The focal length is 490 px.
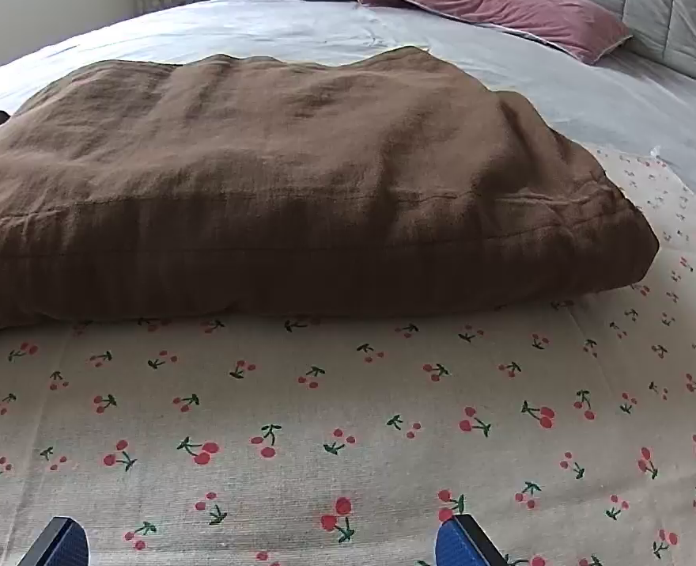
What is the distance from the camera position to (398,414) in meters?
0.209

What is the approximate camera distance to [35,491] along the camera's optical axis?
6.30 inches

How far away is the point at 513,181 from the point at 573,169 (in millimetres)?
53

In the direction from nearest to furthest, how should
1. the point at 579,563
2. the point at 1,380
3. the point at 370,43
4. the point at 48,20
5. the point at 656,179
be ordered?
1. the point at 579,563
2. the point at 1,380
3. the point at 656,179
4. the point at 370,43
5. the point at 48,20

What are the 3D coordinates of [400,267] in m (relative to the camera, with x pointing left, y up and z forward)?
(-0.026, 0.008, 0.238)

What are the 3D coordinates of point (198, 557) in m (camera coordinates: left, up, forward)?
(0.052, -0.098, 0.150)

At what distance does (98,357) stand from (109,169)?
11.3 centimetres

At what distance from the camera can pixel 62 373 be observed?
211mm

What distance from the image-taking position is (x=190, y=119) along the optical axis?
334 mm

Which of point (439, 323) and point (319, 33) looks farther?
point (319, 33)

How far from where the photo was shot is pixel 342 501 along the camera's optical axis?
0.571ft

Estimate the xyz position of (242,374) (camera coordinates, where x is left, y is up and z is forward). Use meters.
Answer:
(0.049, -0.042, 0.221)

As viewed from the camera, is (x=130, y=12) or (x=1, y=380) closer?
(x=1, y=380)

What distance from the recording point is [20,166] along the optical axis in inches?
10.62

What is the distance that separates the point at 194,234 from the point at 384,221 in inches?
3.61

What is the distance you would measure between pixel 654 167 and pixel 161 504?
617mm

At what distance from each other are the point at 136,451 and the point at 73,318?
0.315 ft

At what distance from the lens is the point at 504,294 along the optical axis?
248 mm

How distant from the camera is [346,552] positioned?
6.22 inches

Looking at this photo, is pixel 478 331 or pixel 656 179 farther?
pixel 656 179

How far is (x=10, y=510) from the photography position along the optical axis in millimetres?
151

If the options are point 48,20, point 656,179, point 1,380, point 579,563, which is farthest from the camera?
point 48,20

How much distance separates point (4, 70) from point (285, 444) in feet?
4.101
